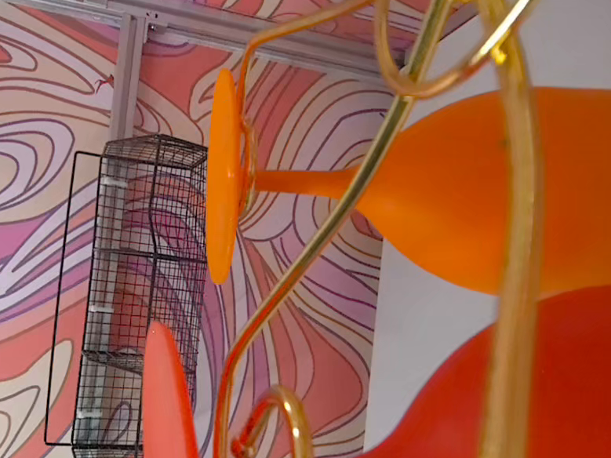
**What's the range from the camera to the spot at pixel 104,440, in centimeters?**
62.5

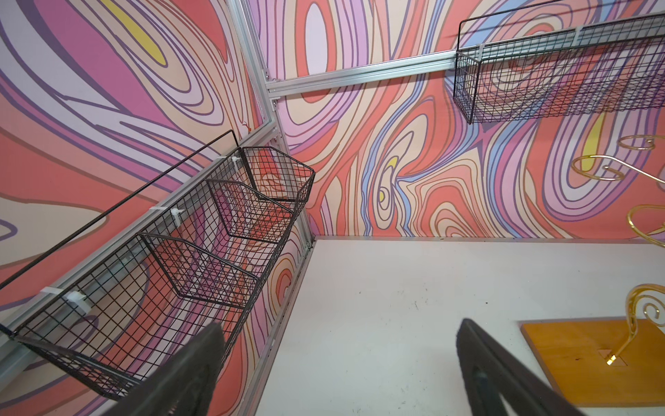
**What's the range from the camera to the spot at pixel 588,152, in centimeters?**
54.1

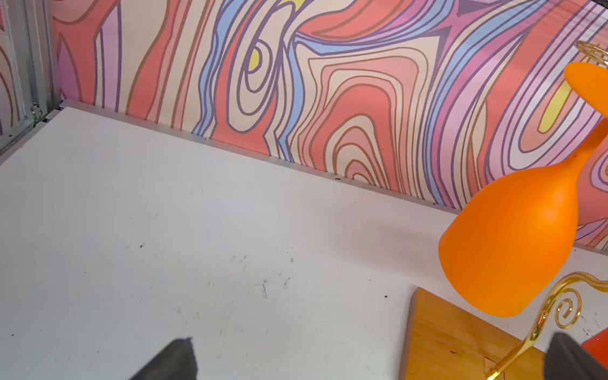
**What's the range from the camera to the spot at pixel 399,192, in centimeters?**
65.5

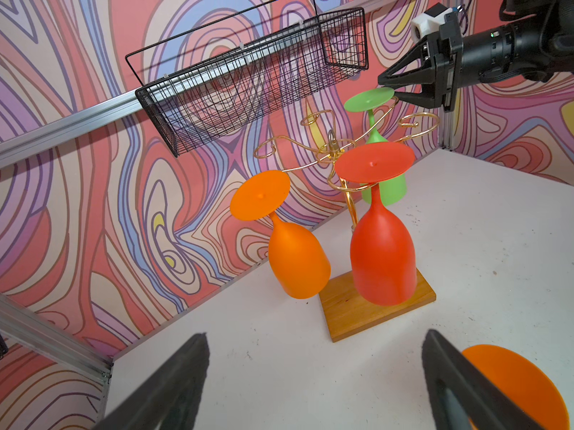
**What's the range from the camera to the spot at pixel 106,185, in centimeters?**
51.7

